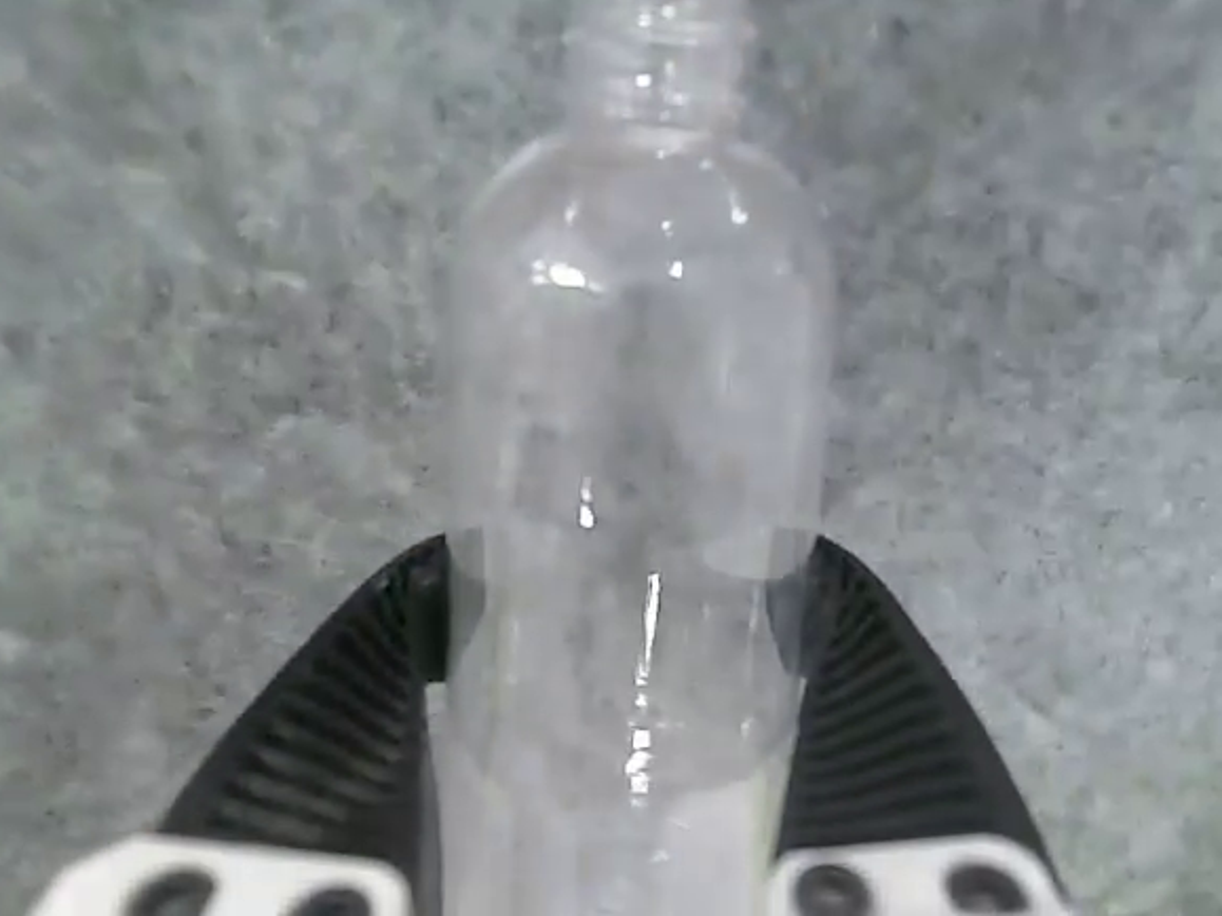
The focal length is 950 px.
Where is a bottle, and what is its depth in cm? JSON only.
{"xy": [640, 294], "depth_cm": 13.6}
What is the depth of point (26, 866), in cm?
16.3
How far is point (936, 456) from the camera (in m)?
0.167
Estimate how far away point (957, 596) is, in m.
0.175
